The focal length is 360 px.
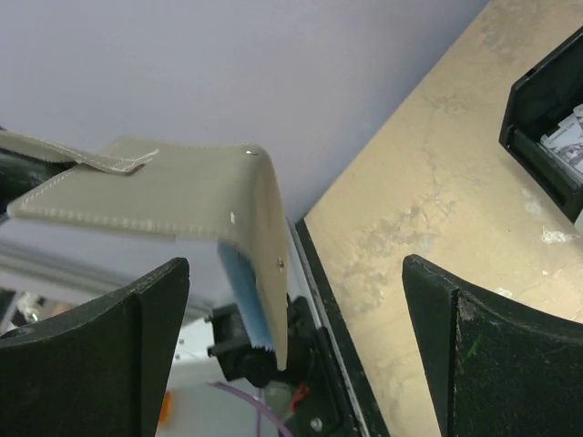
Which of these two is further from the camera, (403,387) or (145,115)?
(145,115)

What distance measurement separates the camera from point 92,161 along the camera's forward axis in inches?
6.66

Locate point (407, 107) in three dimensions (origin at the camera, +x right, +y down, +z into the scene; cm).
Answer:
(17.0, -17.9, 55.1)

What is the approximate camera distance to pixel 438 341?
0.111 m

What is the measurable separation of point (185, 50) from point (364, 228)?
0.356 meters

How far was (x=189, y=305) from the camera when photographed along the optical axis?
774 millimetres

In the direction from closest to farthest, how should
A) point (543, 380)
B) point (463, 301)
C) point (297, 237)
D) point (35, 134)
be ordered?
point (543, 380)
point (463, 301)
point (35, 134)
point (297, 237)

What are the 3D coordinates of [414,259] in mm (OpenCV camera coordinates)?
(45, 14, 136)

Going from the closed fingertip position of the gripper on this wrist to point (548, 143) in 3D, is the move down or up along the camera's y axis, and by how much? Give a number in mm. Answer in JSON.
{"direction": "up", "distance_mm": 92}

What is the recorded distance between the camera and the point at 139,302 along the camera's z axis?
0.102 metres

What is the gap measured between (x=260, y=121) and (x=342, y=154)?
0.515 feet

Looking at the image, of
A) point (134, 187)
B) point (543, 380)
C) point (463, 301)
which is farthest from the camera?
point (134, 187)

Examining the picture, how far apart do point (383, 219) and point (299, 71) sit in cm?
25.7

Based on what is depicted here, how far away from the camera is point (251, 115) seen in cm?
56.7

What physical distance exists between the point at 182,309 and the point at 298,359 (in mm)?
350

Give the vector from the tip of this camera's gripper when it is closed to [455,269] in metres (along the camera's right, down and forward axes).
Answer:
(0.172, 0.034, 0.235)

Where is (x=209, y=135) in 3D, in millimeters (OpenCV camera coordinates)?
(-141, -142, 574)

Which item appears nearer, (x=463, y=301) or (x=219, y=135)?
(x=463, y=301)

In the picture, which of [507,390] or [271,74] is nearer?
[507,390]

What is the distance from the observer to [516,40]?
1.427 feet

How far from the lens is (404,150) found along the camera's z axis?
1.698 feet

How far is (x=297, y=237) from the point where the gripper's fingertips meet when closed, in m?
0.512

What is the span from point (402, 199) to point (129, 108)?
41.4 centimetres

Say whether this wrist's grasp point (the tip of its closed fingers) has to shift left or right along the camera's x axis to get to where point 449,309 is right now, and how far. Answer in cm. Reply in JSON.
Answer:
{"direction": "right", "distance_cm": 4.5}

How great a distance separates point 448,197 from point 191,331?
34.5cm

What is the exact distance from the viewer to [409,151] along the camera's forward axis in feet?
1.672

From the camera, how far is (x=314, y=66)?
0.541 m
